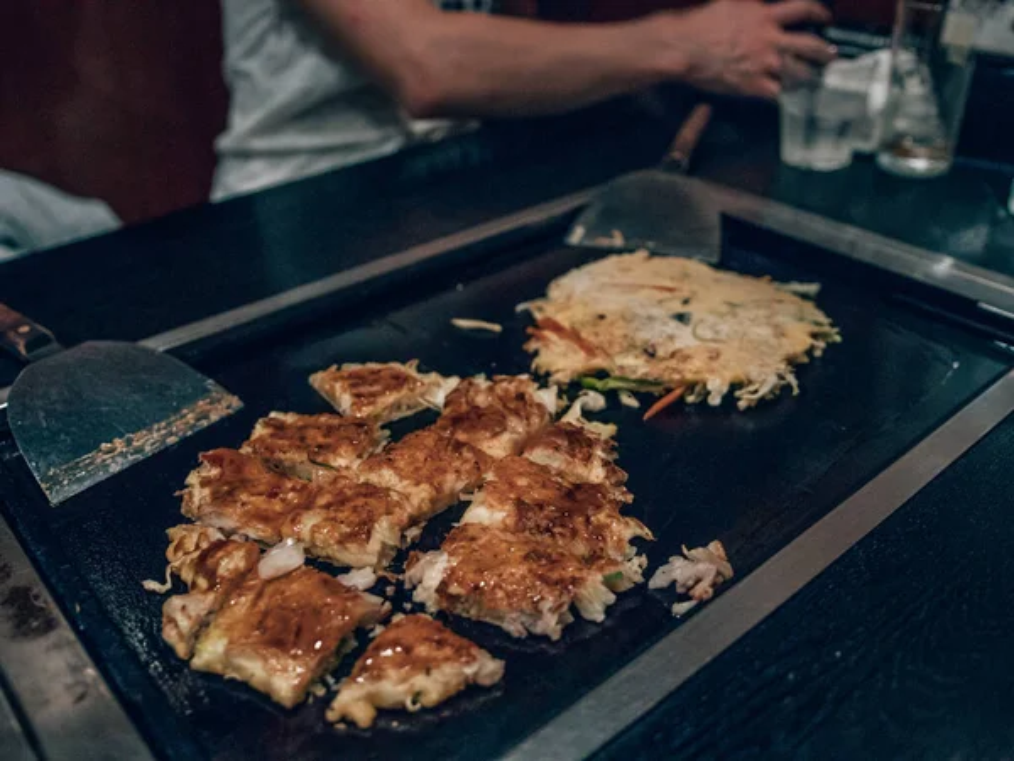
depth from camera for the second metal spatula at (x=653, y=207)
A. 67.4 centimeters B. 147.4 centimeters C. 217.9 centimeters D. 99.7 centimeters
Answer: D
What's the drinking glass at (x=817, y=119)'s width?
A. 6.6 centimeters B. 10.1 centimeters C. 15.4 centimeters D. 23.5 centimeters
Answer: A
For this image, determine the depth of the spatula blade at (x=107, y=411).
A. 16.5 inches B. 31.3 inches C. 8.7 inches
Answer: B
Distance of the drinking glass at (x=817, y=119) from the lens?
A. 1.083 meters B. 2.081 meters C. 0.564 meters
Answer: A
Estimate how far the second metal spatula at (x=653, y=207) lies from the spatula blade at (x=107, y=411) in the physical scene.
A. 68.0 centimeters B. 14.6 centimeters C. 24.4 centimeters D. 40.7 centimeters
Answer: D
